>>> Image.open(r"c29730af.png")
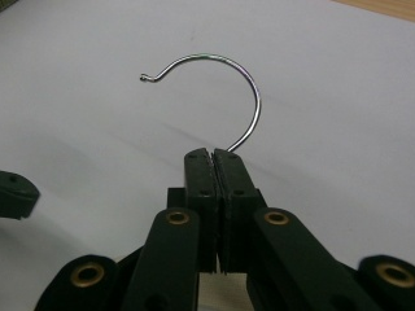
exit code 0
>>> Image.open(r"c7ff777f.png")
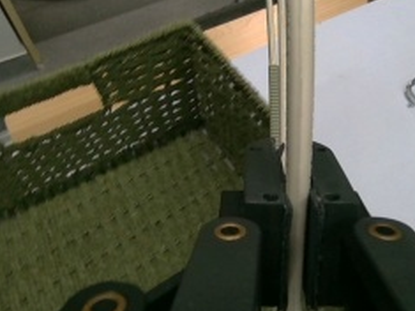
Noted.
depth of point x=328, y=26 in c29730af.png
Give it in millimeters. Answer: 227 mm.
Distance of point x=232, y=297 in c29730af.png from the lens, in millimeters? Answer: 128 mm.
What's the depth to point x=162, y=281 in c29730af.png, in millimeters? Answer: 50 mm.
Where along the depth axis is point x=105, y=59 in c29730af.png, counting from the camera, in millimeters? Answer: 206 mm.
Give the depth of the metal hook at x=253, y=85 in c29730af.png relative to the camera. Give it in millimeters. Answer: 195 mm.
